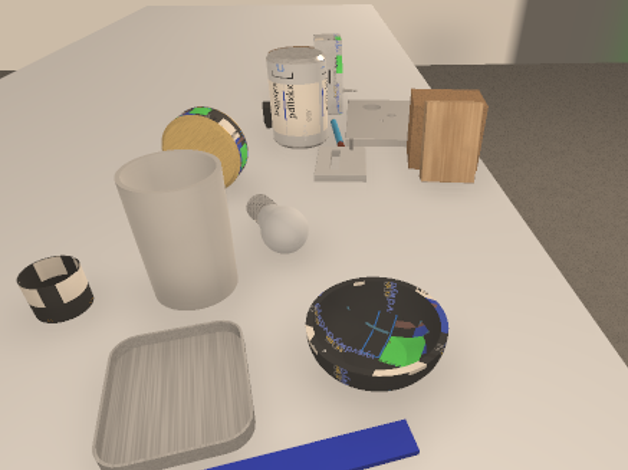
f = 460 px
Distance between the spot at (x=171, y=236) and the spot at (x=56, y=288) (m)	0.096m
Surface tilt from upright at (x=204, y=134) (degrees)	0 deg
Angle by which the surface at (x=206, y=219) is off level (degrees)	89 deg
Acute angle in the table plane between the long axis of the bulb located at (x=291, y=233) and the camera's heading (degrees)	30 deg
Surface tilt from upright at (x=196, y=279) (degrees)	2 deg
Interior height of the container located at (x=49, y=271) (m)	0.028m
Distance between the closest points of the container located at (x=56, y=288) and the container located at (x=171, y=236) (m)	0.045m
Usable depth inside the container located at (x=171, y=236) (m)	0.098m
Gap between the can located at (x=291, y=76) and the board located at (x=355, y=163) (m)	0.016m
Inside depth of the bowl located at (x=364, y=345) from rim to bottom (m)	0.031m
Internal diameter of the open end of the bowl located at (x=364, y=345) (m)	0.082m
